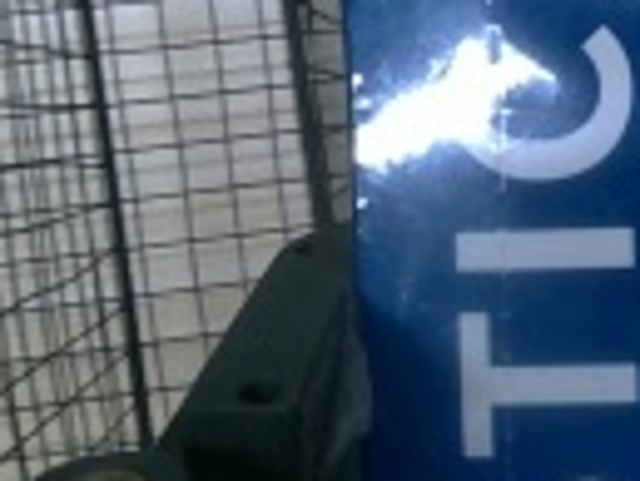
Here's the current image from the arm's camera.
What's the length of the vector from the surface at column 568, row 76 to the surface at column 191, row 146 in inches? Round it. Reply in plain English.
Best guess: 10 in.
please estimate depth for the plastic wrap box @ column 632, row 136
(in inches) Round it. Reply in plain English.
I'd say 3 in.
Estimate the camera's range to the surface at column 568, row 76. (in inches) Round it. Reply in plain English.
I'd say 3 in.
From where this photo was taken, how far away is the surface at column 632, row 334 in inches? Round it. Reply in plain English.
3 in or so.
Find the difference in distance from the camera, the surface at column 86, row 344 versus the surface at column 245, row 399. (in inches) Round it. Reply in plain English.
10 in, approximately.
Is the surface at column 468, row 443 or the surface at column 191, row 146 the nearer one? Reply in plain English.
I'd say the surface at column 468, row 443.
What's the as-the-crow-flies distance from the surface at column 493, row 433 to the plastic wrap box @ column 632, row 136 in inches? Round it. Reply in plain English.
Close to 1 in.
